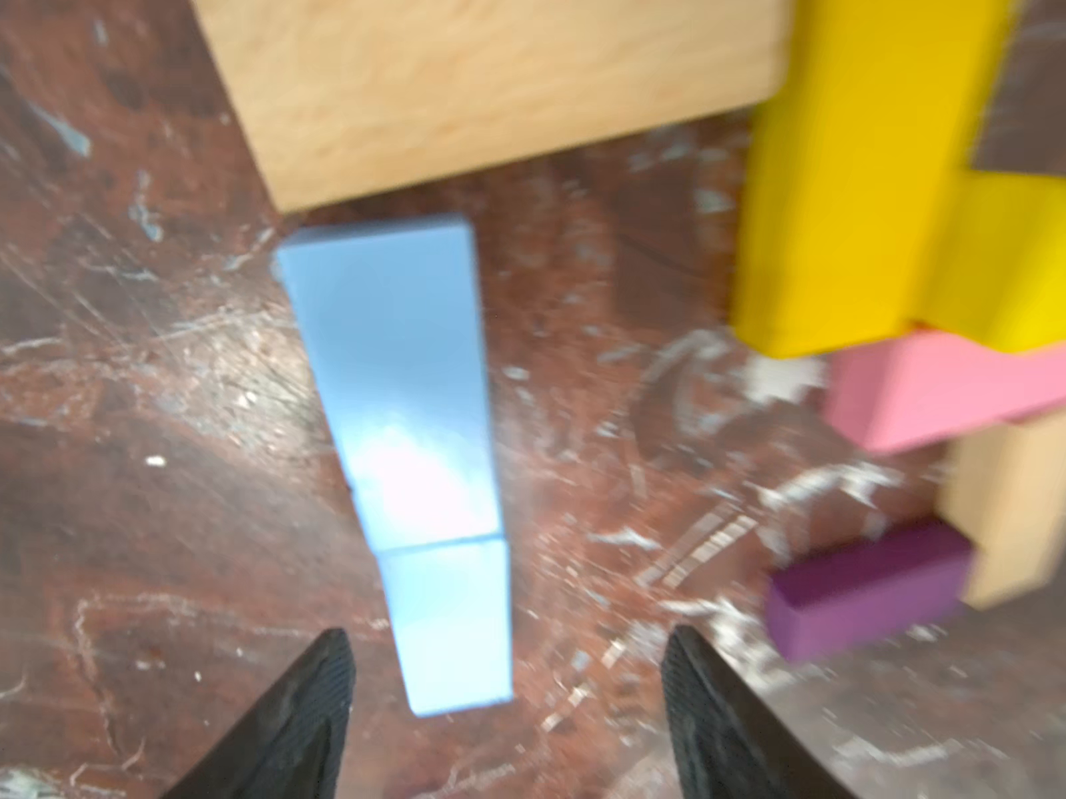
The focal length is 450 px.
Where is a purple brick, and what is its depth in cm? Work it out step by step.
Pixel: (870, 593)
Opposite edges: (854, 542), (884, 636)
Apparent size = sqrt((884 - 854)^2 + (636 - 542)^2) = 99 px
Actual size: about 3.2 cm
Depth = focal length * actual size / apparent size = 450 * 3.2 / 99 = 14.5 cm
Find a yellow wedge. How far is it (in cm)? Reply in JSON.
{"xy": [1023, 263], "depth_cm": 7.2}
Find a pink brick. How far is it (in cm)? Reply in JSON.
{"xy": [973, 387], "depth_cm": 10.0}
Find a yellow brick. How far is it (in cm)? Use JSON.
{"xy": [843, 173], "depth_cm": 7.4}
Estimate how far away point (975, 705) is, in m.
0.23
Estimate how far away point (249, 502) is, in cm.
10.3
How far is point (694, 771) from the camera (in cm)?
8.1
